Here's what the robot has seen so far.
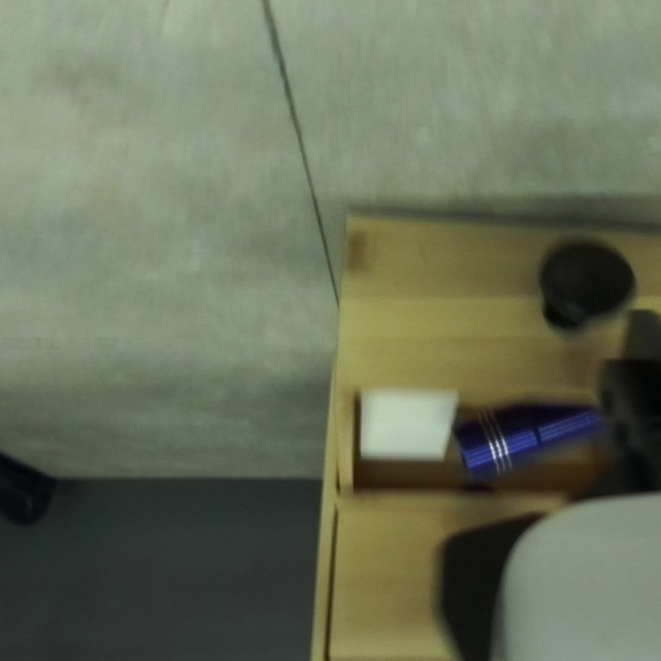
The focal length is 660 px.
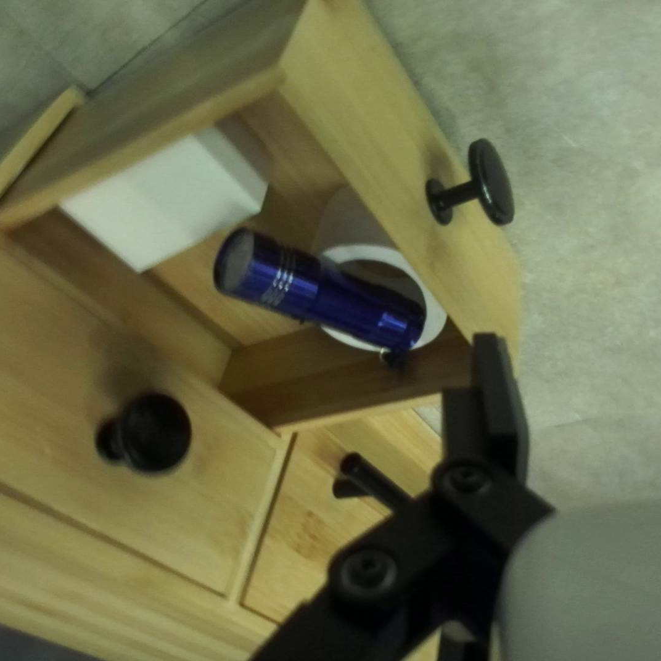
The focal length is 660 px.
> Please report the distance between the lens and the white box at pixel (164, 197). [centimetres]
23.5cm
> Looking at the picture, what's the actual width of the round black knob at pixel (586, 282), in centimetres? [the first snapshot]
3.3cm
